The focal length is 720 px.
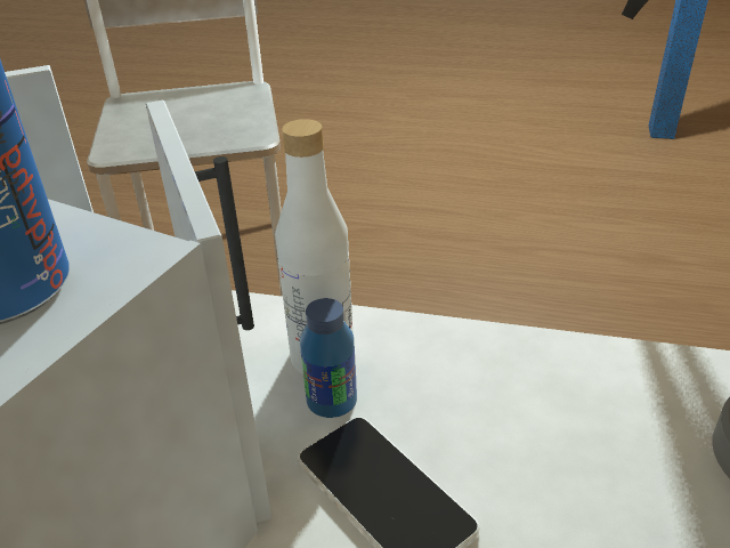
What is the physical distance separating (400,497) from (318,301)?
163 mm

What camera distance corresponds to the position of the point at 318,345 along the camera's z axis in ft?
1.877

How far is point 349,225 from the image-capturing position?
2.221 m

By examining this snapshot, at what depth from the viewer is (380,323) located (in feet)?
2.335

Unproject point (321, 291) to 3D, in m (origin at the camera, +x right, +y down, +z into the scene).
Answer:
(-0.036, 0.015, 0.596)

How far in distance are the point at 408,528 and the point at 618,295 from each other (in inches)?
60.37

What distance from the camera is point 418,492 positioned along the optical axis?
0.541 meters

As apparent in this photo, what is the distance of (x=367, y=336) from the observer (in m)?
0.697

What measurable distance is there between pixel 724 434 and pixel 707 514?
0.202 ft

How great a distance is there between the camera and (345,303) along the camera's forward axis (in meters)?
0.620

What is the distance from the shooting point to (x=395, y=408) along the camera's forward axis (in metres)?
0.621

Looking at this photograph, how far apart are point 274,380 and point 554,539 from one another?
27.3 centimetres

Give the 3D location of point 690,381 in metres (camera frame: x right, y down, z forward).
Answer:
(0.285, 0.094, 0.636)

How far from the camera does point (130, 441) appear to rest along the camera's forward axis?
0.368m

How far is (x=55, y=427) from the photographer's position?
318 mm

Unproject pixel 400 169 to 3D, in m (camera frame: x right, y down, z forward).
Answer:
(0.124, -0.361, 2.499)

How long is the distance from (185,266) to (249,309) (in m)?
0.263
